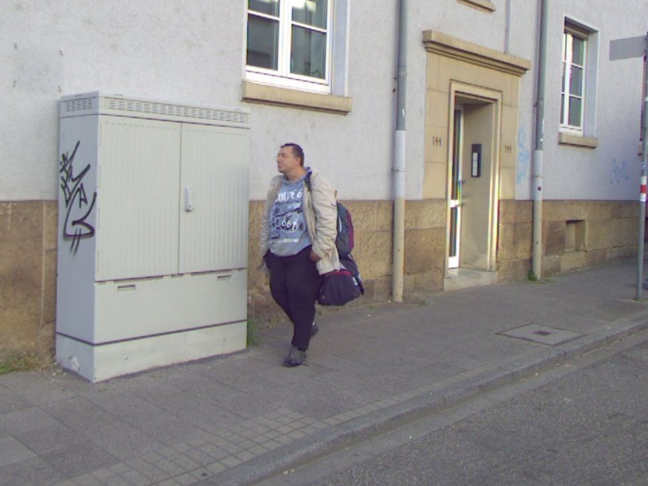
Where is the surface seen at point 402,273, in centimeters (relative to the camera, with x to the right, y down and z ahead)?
(83, 31, 810)

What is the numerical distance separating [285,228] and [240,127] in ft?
2.75

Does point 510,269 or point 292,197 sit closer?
point 292,197

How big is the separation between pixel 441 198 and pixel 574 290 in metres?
2.28

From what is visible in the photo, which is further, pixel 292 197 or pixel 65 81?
pixel 292 197

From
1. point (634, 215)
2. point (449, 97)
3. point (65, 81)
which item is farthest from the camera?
point (634, 215)

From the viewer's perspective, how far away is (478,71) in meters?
9.36

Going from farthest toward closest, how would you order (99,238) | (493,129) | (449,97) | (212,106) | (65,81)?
1. (493,129)
2. (449,97)
3. (212,106)
4. (65,81)
5. (99,238)

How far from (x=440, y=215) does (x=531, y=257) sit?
8.56 feet

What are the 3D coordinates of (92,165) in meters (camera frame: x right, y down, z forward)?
(-1.52, -0.49, 4.60)

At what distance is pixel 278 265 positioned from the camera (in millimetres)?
5479

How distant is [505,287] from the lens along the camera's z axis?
9.44 metres

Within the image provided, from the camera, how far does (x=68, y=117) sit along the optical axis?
477 centimetres

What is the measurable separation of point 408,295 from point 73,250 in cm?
450

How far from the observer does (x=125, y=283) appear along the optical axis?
479 centimetres

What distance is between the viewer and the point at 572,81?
12141mm

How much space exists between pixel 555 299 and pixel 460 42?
10.2 ft

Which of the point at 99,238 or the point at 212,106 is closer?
the point at 99,238

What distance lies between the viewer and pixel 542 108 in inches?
420

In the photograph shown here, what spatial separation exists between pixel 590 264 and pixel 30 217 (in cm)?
998

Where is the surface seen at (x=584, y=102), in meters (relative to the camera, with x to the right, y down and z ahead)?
(4.33, -2.30, 12.60)

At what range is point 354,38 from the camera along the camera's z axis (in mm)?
7361

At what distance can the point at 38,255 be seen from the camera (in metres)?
4.80
